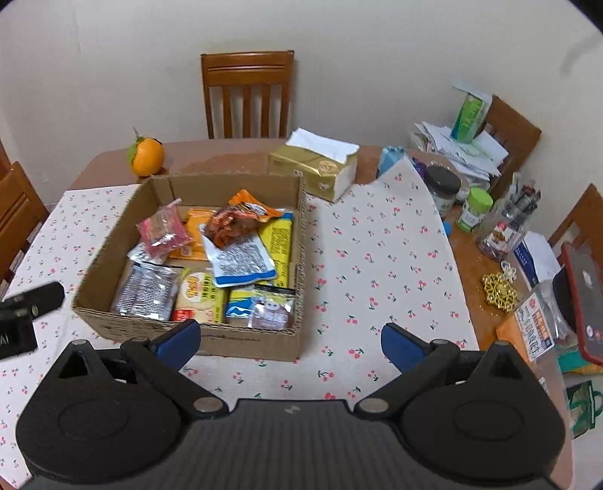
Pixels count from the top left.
more remote of the cherry-print cloth located at [377, 245] and the open cardboard box located at [251, 343]	the cherry-print cloth
depth separation the snack packets located at [211, 260] to point [294, 43]	0.581m
lens-to-point [277, 351] distance	0.271m
lens-to-point [95, 167] distance	0.552m
